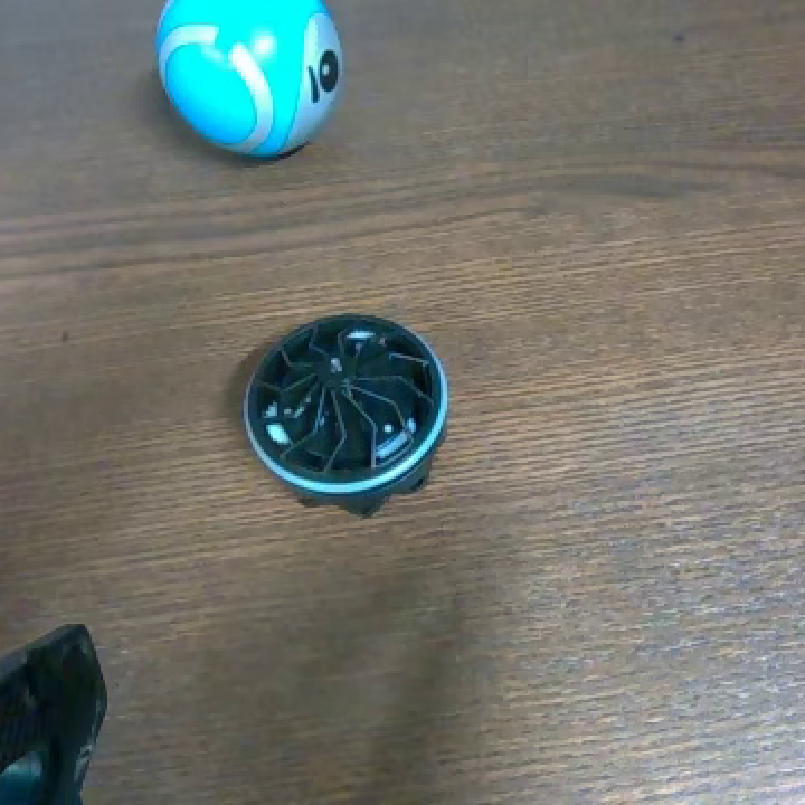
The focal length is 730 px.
Q: Would panning the wrist camera slightly left bring the blue ball nearer the image centre?
A: Yes.
Q: Would a line sliding down from the top of the photo reach the black finned disc before the blue ball?
A: No.
Q: Sideways bump of the blue ball with the gripper: trailing edge is right or left, camera view?
A: Right.
